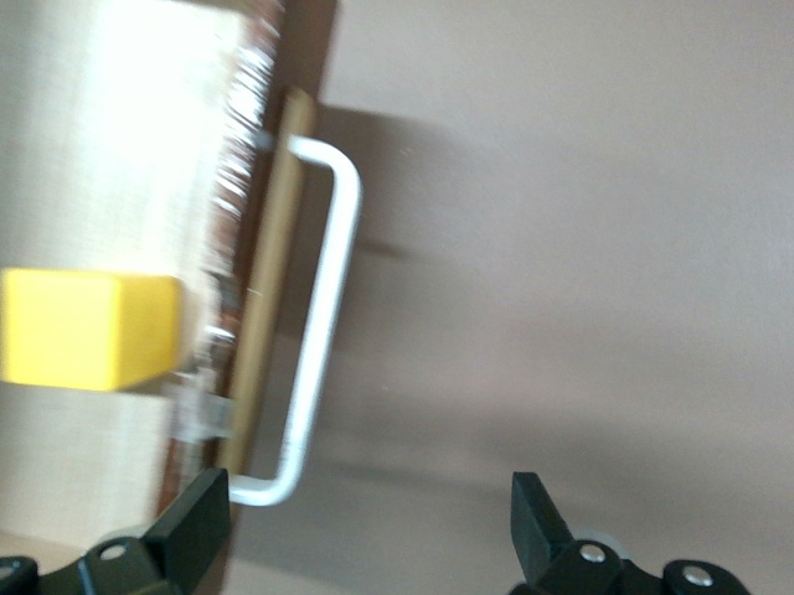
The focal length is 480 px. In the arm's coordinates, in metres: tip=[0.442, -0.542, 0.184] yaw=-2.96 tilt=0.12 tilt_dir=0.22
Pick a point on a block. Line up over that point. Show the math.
Block: at (91, 330)
Spot straight below the gripper: (419, 362)
Offset right in the image ≈ -0.125 m
Offset up in the image ≈ 0.048 m
Image right, in the arm's axes = (cos(yaw), sin(yaw)) = (cos(-2.96), sin(-2.96)) = (-0.984, -0.181)
Image up, in the arm's axes = (-sin(yaw), cos(yaw)) = (0.181, -0.984)
Move = offset right × image right + offset up × image up = -0.125 × (-0.984, -0.181) + 0.048 × (0.181, -0.984) = (0.132, -0.025) m
Target = tip + move = (0.442, -0.542) + (0.132, -0.025) = (0.574, -0.567) m
Length of the move = √(0.132² + (-0.025)²) = 0.134 m
Already lined up (within 0.02 m)? 0.134 ≥ 0.02, so no
